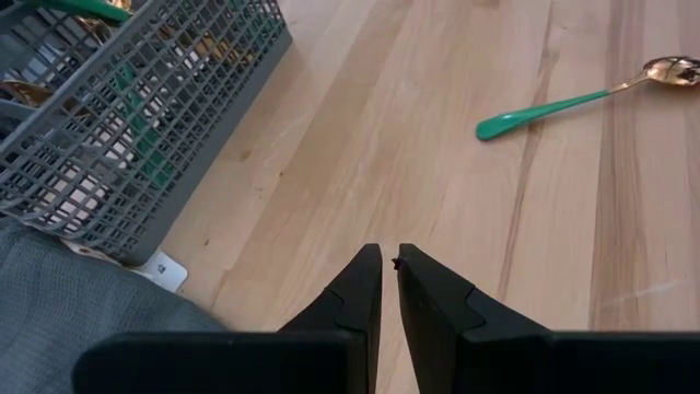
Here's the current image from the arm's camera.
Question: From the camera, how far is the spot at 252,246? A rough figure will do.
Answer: 29 cm

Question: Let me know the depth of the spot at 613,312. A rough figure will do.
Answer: 20 cm

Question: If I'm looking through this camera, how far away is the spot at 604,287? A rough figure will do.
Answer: 20 cm

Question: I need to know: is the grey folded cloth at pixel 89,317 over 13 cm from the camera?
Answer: Yes

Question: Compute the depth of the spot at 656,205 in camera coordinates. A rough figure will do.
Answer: 22 cm

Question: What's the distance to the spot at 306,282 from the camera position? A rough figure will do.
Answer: 26 cm

